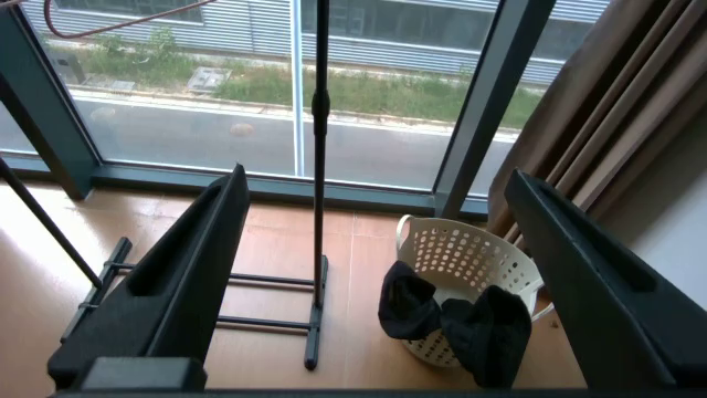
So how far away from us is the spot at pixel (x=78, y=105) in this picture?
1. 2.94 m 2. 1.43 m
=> 2. 1.43 m
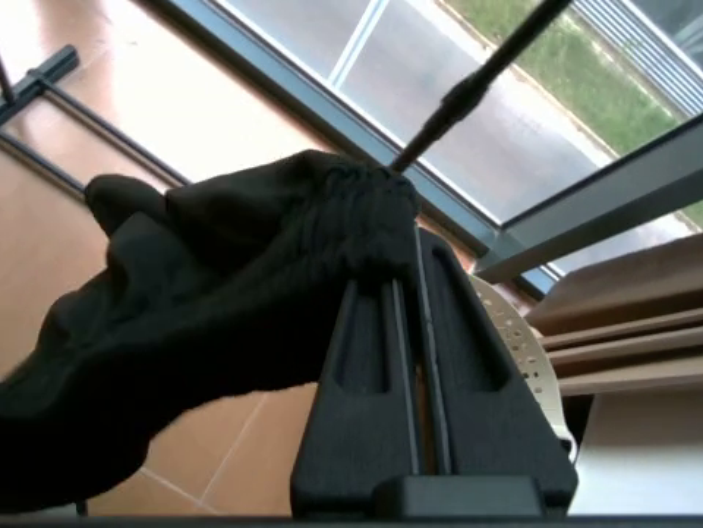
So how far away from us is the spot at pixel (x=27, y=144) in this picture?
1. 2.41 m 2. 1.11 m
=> 2. 1.11 m
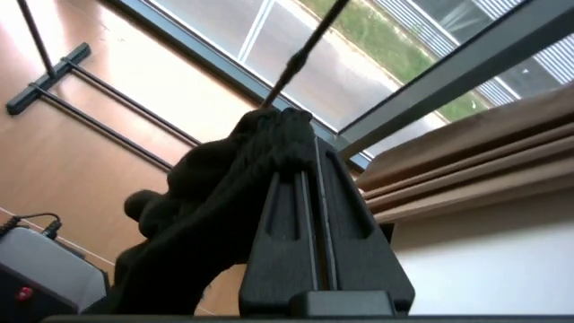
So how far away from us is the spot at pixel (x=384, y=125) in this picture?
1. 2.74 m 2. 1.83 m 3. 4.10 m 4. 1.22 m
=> 4. 1.22 m
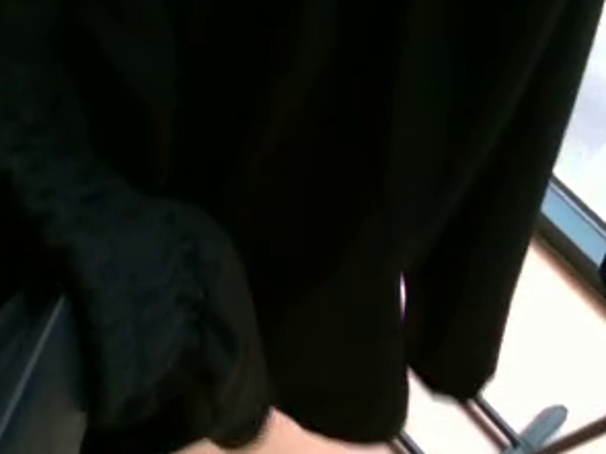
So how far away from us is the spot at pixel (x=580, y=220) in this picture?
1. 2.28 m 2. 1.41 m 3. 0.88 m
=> 2. 1.41 m
